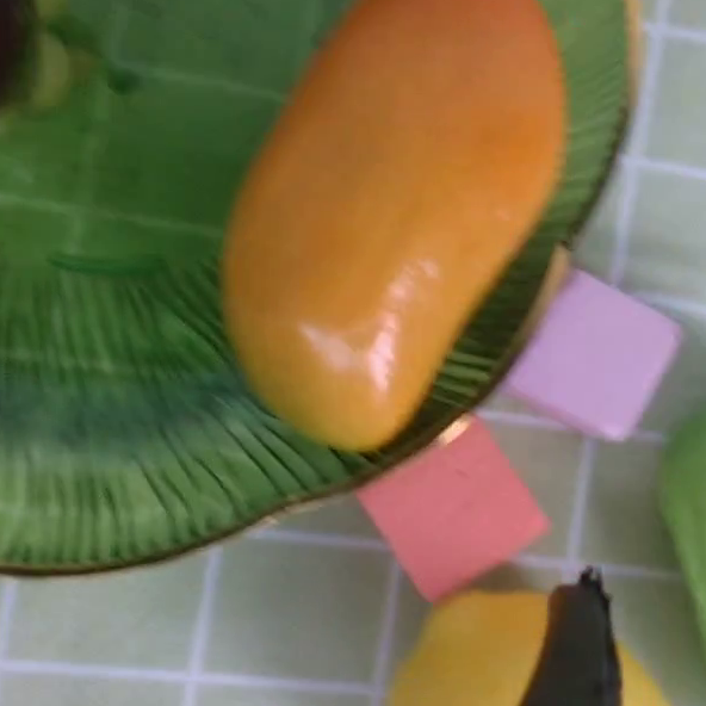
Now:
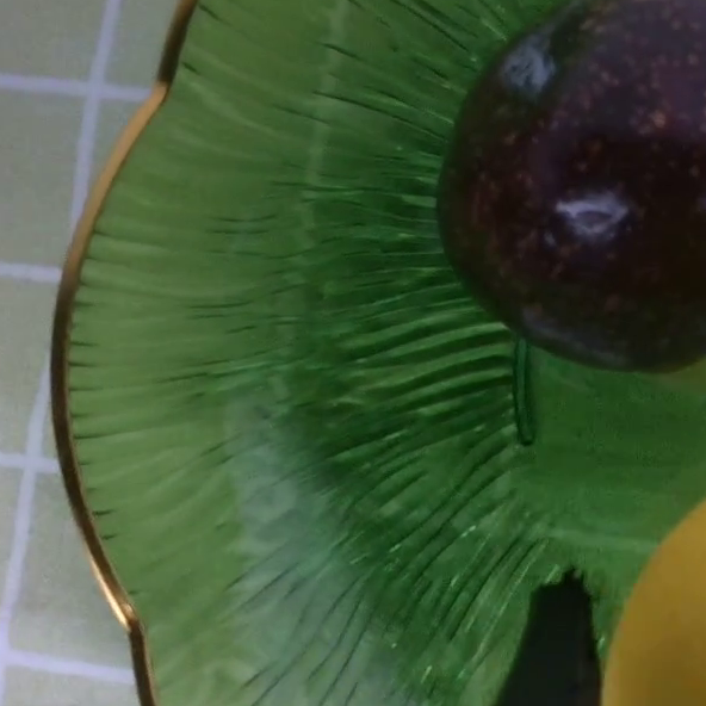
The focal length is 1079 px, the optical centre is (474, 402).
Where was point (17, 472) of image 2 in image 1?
out of view
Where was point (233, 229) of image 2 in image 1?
out of view
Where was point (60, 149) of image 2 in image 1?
out of view
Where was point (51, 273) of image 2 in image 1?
out of view
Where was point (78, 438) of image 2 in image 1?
out of view
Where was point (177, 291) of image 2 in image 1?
out of view
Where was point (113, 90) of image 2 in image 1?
out of view
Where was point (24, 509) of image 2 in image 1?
out of view
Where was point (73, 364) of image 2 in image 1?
out of view
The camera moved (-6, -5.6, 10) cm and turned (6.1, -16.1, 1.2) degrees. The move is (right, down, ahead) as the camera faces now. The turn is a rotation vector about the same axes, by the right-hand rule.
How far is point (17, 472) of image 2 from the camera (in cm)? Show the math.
Match in image 1: out of view, so can't triangulate
Estimated depth ≈ 24.3 cm
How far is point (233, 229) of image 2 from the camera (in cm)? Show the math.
Match in image 1: out of view, so can't triangulate
Estimated depth ≈ 20.9 cm
